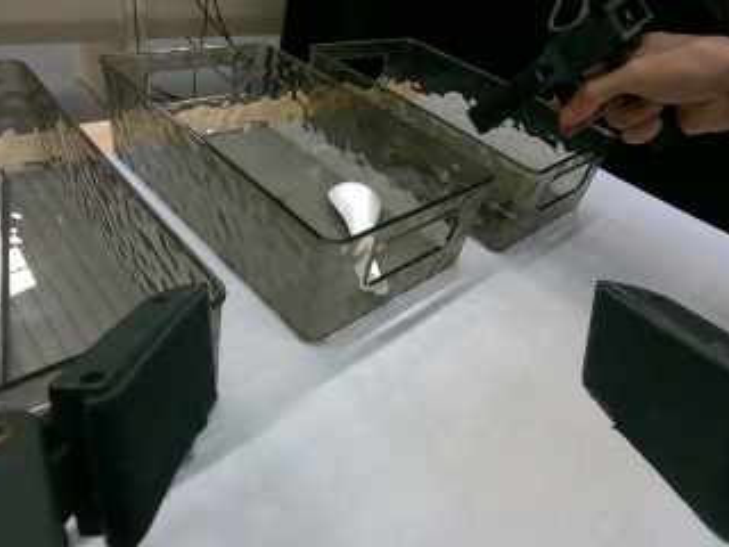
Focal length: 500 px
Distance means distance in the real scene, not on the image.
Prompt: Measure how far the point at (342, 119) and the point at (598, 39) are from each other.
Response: 19.7 cm

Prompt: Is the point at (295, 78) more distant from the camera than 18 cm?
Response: Yes

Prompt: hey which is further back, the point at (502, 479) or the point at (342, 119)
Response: The point at (342, 119)

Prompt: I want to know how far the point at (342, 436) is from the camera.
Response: 24.8 cm

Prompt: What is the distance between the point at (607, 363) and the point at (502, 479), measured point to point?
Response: 18.1 cm

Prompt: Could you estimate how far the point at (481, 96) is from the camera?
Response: 52.7 cm

